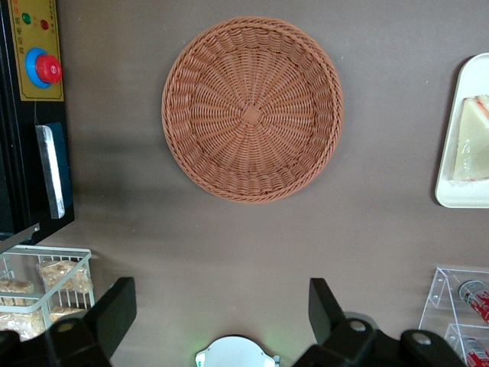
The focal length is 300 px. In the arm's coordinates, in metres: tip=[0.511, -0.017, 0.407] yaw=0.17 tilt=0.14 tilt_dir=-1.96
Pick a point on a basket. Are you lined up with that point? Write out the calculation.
Basket: pixel (252, 110)
Where the gripper would land: (254, 154)
Gap right in the image ≈ -0.004 m
Gap up in the image ≈ 0.079 m
Image right, in the arm's axes = (cos(yaw), sin(yaw)) = (cos(0.17), sin(0.17)) = (0.986, 0.169)
Image up, in the arm's axes = (-sin(yaw), cos(yaw)) = (-0.169, 0.986)
Move = gap right × image right + gap up × image up = -0.004 × (0.986, 0.169) + 0.079 × (-0.169, 0.986) = (-0.017, 0.077) m
Target = tip + move = (0.511, -0.017) + (-0.017, 0.077) = (0.494, 0.060) m
Length of the move = √((-0.017)² + 0.077²) = 0.079 m
Lined up (within 0.02 m)? 0.079 ≥ 0.02, so no
